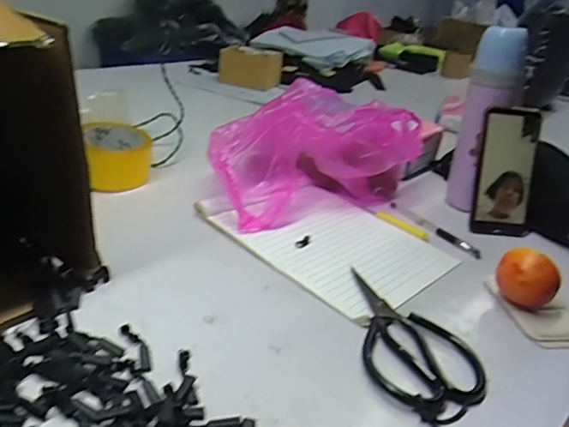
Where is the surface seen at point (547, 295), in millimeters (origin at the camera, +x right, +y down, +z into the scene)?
(257, 80, 477)

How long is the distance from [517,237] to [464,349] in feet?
0.878

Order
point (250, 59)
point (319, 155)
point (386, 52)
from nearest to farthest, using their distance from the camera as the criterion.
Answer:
point (319, 155)
point (250, 59)
point (386, 52)

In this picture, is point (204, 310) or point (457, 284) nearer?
point (204, 310)

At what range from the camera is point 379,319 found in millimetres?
456

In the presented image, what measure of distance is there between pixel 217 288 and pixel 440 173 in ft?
1.577

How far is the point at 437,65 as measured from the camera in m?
1.728

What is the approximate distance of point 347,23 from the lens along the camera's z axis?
7.178 feet

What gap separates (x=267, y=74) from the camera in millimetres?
1217

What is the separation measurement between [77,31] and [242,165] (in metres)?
2.331

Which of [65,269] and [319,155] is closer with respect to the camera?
[65,269]

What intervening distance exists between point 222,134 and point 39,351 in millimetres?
377

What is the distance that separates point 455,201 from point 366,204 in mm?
147

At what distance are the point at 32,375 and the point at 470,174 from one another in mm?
575

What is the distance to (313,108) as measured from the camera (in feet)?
2.166

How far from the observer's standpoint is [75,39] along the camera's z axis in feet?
8.435

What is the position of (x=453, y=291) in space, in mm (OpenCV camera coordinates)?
(178, 82, 514)

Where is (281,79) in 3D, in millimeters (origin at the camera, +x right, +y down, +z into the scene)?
(-8, -355, 1291)

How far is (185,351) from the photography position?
403mm

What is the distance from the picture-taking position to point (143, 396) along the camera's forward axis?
36.4 cm

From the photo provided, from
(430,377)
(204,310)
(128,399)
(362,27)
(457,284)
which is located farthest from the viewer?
(362,27)

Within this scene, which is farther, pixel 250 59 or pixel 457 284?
pixel 250 59

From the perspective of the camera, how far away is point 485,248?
606 mm
